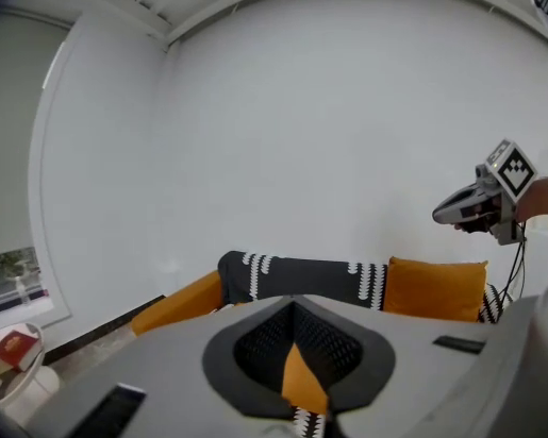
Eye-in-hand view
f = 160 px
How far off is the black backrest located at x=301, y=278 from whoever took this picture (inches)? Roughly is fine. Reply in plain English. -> Relative to the camera, the black backrest located at x=301, y=278 sits at a depth of 31in.
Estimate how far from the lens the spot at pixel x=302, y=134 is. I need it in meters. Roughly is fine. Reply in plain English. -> From the viewpoint of this photo, the spot at pixel x=302, y=134 is 0.76m away.
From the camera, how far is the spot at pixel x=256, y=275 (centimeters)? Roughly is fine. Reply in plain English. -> The camera is separated from the spot at pixel x=256, y=275 by 86cm.
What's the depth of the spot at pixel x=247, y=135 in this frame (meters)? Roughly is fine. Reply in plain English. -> The depth of the spot at pixel x=247, y=135 is 0.88m.
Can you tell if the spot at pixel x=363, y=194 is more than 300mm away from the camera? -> Yep.
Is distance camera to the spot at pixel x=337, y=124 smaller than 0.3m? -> Nope.
